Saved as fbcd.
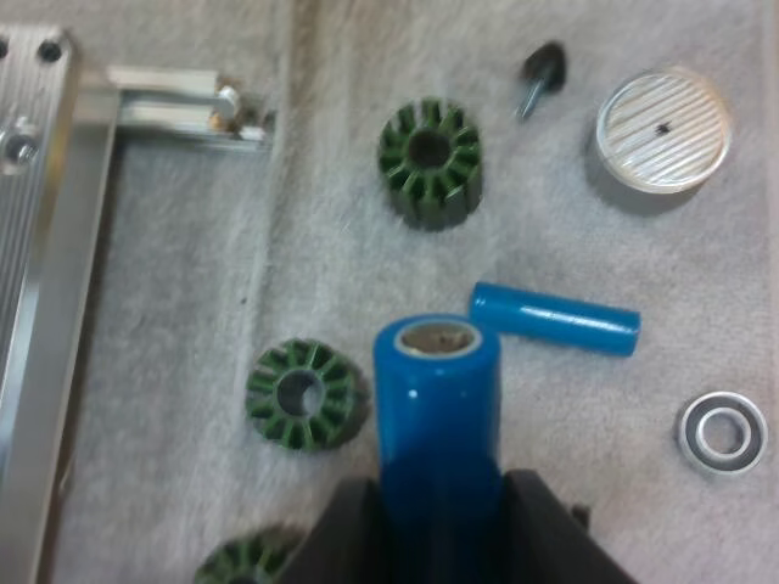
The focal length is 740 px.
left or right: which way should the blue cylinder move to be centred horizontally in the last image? left
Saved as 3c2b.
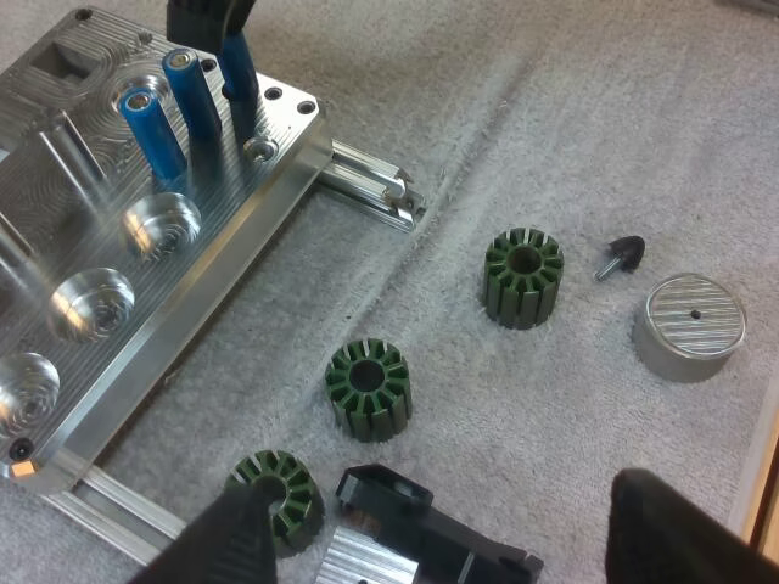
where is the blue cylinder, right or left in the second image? left
